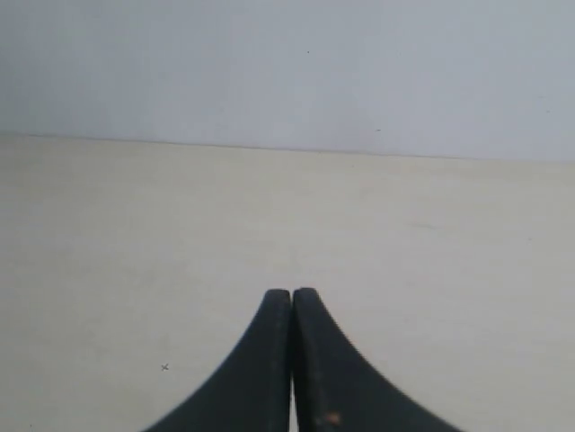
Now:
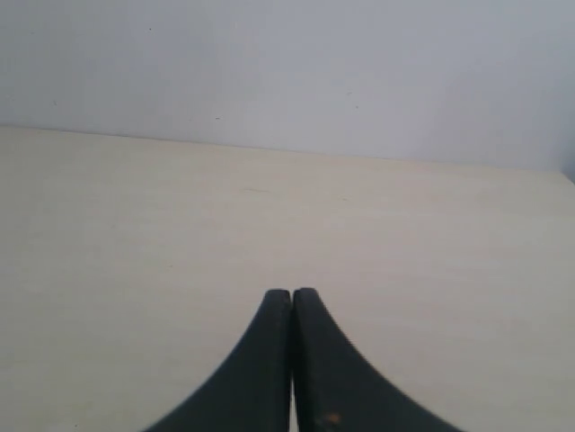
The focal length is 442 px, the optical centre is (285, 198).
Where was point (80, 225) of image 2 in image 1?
[269, 276]
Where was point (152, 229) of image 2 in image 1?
[330, 282]
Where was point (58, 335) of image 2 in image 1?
hidden
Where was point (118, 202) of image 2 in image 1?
[296, 244]
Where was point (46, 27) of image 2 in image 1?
[216, 64]
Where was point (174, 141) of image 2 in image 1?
[339, 154]
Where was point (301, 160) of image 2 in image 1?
[477, 174]
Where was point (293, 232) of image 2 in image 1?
[473, 290]
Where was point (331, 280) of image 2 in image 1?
[518, 363]
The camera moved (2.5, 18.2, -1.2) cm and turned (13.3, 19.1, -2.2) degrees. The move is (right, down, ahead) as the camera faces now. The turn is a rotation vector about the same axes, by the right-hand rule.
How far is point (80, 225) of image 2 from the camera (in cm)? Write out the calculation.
Same point in image 1: (269, 276)
Lens distortion: small
Without the rotation = (269, 276) rotated by (-13.3, -19.1, 2.2) degrees = (100, 396)
Shift in y = 396 - 225 = 171 px
Pixels from centre = 396 - 198 = 198 px
Depth = (focal length * move down - pixels from centre * move ahead) / shift = (442 * 18.2 - 198 * (-1.2)) / 171 = (8044.4 - (-237.6)) / 171 = 8282 / 171 = 48.4 cm
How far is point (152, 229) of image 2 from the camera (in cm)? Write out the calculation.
Same point in image 1: (330, 282)
Lens distortion: small
Without the rotation = (330, 282) rotated by (-13.3, -19.1, 2.2) degrees = (172, 399)
Shift in y = 399 - 229 = 170 px
Pixels from centre = 399 - 198 = 201 px
Depth = (focal length * move down - pixels from centre * move ahead) / shift = (442 * 18.2 - 201 * (-1.2)) / 170 = (8044.4 - (-241.2)) / 170 = 8285.6 / 170 = 48.7 cm
